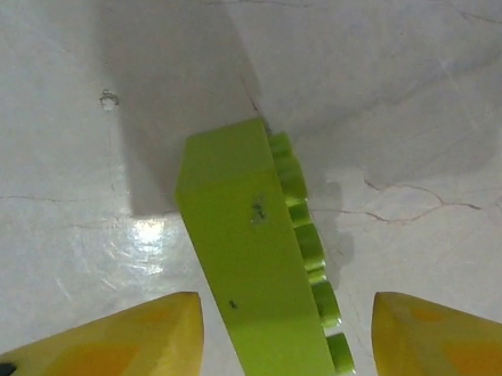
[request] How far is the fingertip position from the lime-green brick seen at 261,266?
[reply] 0.6in
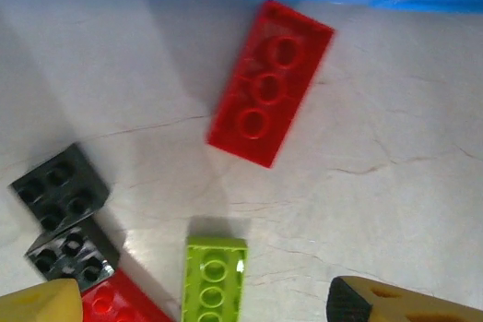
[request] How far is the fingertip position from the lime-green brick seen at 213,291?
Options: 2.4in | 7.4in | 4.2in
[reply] 4.2in
